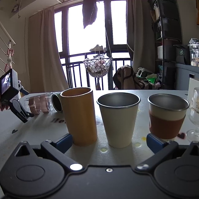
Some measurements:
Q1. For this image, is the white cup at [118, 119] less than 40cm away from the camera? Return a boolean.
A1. true

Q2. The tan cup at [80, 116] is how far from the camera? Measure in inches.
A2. 8.7in

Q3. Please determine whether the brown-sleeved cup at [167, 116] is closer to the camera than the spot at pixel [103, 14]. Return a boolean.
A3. true

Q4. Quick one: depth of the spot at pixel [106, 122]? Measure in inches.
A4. 8.4in

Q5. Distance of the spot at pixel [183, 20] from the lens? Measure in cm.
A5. 88.0cm

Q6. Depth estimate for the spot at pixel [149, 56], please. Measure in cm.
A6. 167.0cm

